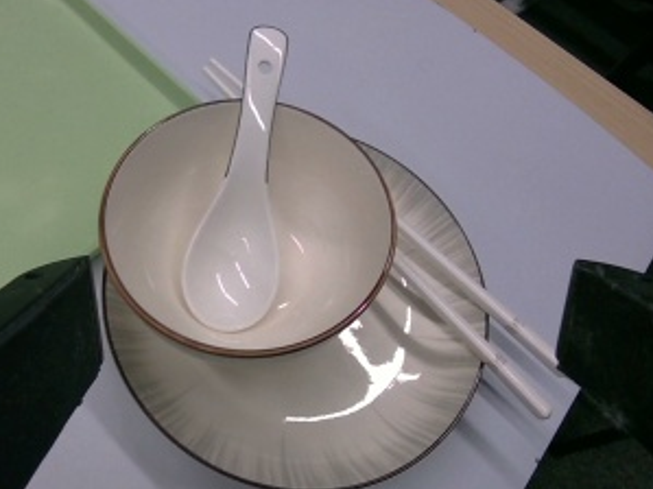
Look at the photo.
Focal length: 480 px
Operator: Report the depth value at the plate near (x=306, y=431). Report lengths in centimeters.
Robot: Somewhere near 21.1 cm.
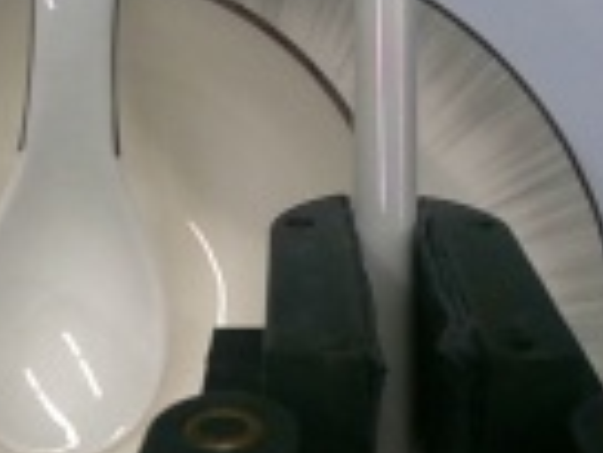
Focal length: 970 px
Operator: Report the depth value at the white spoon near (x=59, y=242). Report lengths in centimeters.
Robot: Somewhere near 19.6 cm.
